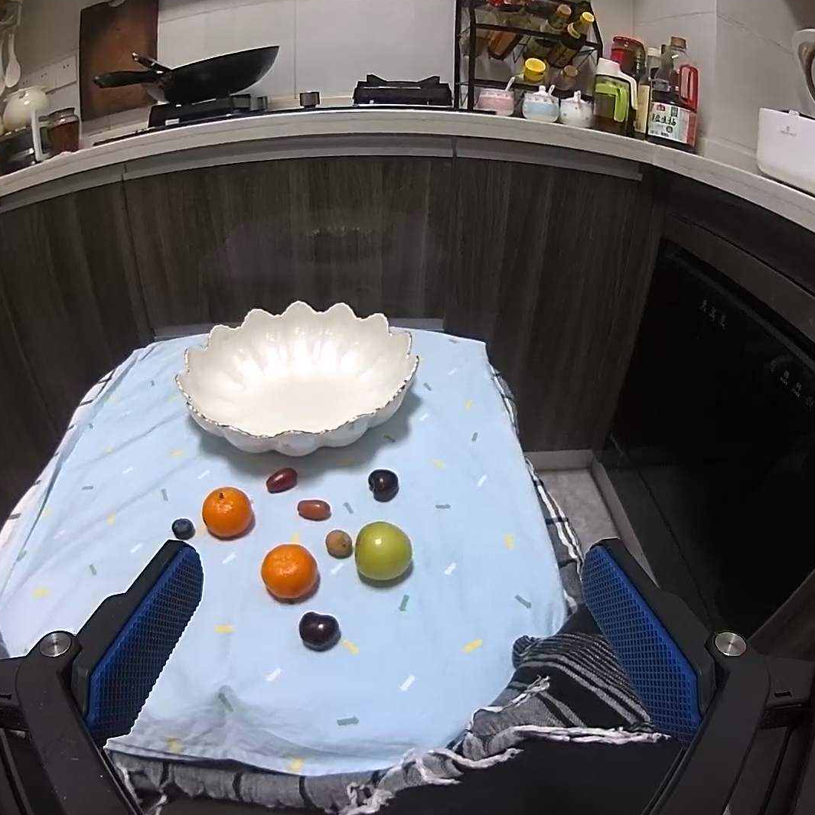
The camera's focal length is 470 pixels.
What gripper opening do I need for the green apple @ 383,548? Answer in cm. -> 4.5 cm.
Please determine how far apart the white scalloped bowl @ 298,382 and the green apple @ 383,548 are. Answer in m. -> 0.315 m.
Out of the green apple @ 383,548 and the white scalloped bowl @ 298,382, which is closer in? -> The green apple.
